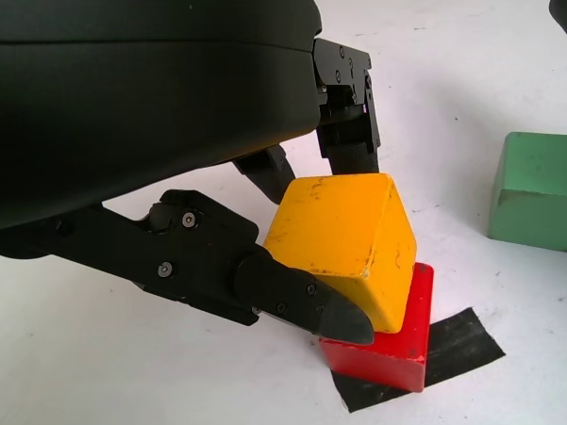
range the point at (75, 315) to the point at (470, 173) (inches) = 12.2
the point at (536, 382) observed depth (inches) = 7.4
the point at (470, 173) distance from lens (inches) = 10.6
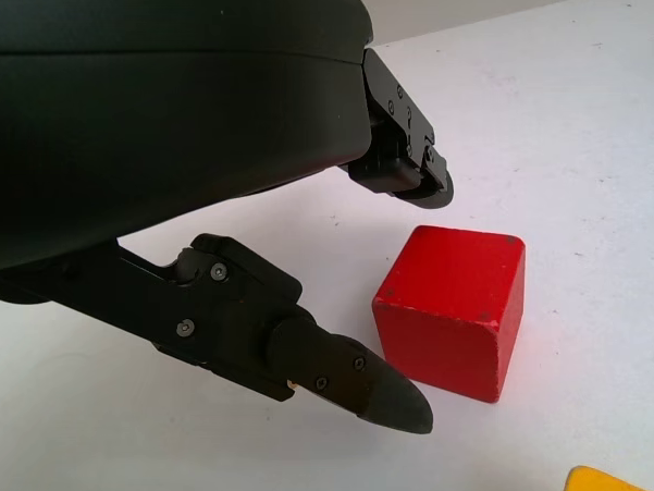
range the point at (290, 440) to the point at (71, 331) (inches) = 6.8
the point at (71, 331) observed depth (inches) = 10.6
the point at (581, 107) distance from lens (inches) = 12.0
